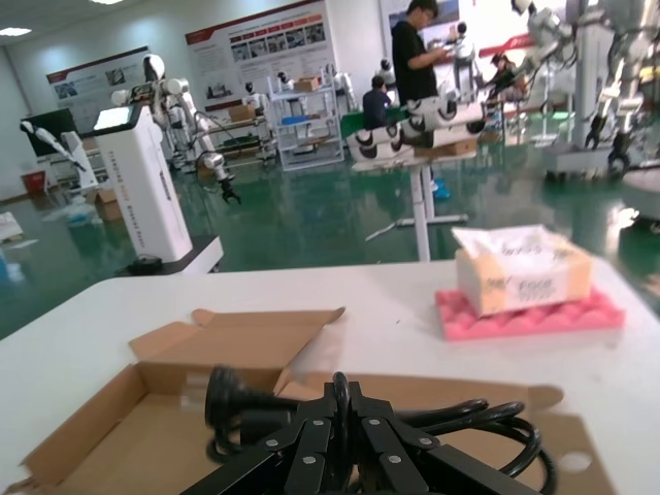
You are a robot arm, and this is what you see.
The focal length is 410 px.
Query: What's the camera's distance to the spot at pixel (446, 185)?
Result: roughly 3.56 m
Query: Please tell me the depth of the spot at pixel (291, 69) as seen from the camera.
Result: roughly 5.61 m
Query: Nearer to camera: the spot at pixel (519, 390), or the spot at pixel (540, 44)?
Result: the spot at pixel (519, 390)
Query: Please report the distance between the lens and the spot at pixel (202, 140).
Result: roughly 2.53 m
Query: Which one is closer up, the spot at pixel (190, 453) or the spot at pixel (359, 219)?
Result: the spot at pixel (190, 453)
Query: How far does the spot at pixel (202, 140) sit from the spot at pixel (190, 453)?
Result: roughly 2.36 m
